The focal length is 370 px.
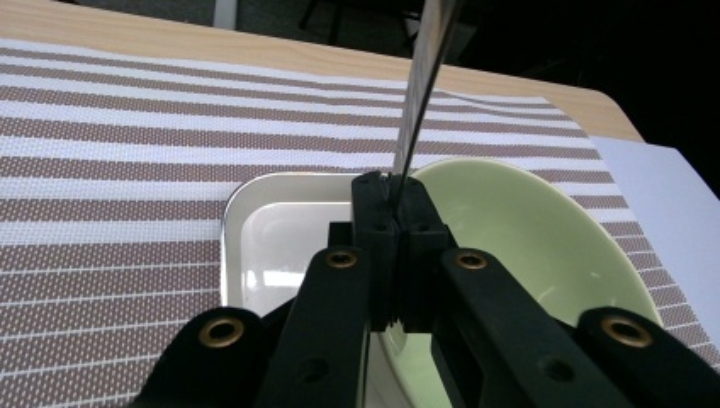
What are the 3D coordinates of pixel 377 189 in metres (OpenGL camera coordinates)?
(0.005, 0.004, -0.111)

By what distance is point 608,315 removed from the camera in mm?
63

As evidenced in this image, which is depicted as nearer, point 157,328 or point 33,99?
point 157,328

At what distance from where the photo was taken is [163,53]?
9.94 inches

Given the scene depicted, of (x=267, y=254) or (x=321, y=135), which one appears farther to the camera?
(x=321, y=135)

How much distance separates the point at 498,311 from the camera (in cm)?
6.0

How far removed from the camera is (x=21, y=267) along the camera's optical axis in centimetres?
14.5

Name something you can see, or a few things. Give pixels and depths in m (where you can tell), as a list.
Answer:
- small white square plate [281, 247]: 0.180 m
- thin metal spoon [416, 102]

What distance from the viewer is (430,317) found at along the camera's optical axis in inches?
3.37

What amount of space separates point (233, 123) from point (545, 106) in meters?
0.280

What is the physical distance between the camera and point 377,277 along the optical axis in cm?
8.4

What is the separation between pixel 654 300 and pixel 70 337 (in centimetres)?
32.2

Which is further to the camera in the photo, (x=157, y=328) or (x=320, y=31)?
(x=320, y=31)

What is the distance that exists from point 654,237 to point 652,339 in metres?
0.282

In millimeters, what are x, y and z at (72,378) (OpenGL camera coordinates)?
(-104, -63, -132)

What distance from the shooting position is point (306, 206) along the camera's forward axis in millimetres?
197

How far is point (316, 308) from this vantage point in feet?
0.201

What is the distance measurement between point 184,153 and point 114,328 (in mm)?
91
